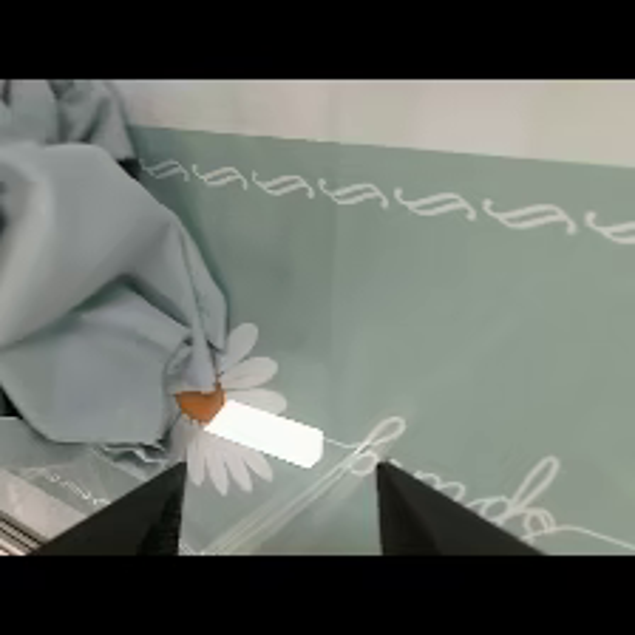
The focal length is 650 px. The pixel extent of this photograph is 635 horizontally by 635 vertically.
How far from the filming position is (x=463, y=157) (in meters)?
0.233

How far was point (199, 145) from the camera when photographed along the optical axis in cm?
30.1

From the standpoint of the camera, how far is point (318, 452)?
0.323 meters

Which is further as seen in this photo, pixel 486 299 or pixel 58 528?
pixel 58 528

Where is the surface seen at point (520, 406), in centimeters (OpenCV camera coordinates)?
(9.4, 2.0, 25.0)

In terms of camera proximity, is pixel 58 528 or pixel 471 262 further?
pixel 58 528

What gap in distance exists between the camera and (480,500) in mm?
276

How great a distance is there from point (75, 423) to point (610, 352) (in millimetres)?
265

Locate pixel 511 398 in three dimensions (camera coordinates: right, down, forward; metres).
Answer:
(0.091, 0.017, 0.251)

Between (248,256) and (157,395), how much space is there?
9.3 centimetres

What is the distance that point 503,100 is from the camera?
219 millimetres

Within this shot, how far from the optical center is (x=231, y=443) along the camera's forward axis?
14.14 inches

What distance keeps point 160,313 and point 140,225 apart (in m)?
0.048

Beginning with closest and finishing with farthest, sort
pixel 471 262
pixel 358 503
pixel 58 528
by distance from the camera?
pixel 471 262
pixel 358 503
pixel 58 528

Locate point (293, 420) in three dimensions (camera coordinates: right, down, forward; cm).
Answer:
(0.9, 3.4, 32.6)

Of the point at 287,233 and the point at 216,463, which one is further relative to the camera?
the point at 216,463

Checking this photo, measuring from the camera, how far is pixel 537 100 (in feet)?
0.698

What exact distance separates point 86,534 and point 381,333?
0.169m

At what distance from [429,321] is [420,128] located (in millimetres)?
74

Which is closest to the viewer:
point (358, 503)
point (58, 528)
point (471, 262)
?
point (471, 262)

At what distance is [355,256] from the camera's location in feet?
0.895

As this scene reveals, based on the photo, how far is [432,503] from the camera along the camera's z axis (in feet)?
0.528

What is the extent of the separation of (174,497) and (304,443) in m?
0.156
